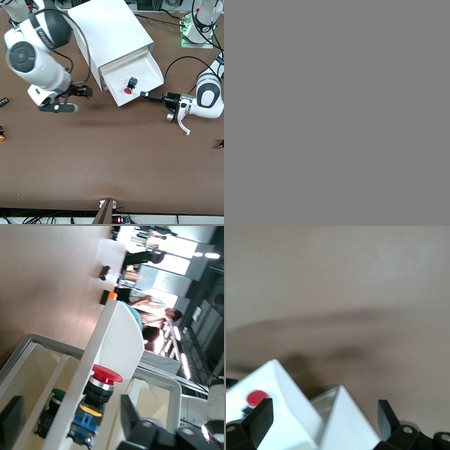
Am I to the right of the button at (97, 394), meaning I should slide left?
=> No
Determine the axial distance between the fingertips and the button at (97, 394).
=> Counting only the direction the gripper points, the button at (97, 394) is ahead of the jaw tips by 42 mm.
